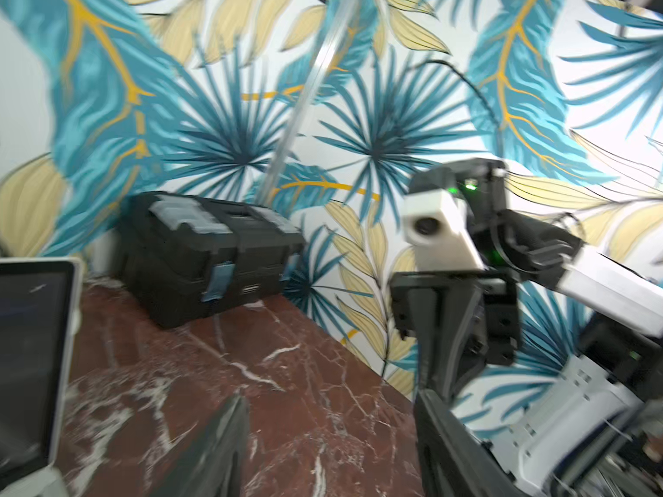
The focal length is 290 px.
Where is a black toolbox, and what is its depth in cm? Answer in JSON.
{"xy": [210, 254], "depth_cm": 51.0}
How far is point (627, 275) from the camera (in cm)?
34.1
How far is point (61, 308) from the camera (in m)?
0.277
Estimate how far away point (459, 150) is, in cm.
73.8
